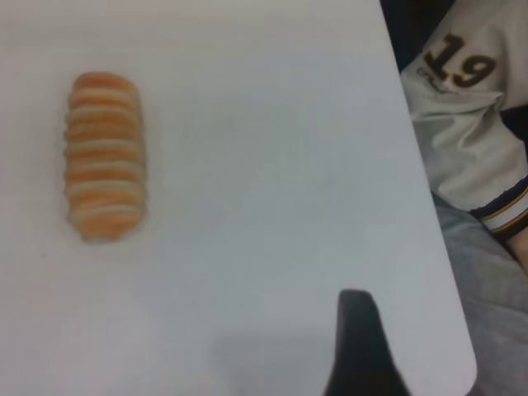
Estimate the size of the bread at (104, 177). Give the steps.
Actual span ~ 14.3 cm
Endpoints: (101, 73), (107, 239)
Apparent span = sqrt((107 - 101)**2 + (239 - 73)**2) = 166 px
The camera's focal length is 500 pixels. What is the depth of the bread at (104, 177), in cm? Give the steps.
Distance from the camera = focal length * actual span / apparent span = 500 * 14.3 / 166 = 43.1 cm
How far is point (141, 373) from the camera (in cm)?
39.9
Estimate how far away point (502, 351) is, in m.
0.624
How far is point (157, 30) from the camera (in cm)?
49.8
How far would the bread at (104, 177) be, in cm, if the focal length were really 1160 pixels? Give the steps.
Distance from the camera = focal length * actual span / apparent span = 1160 * 14.3 / 166 = 99.9 cm
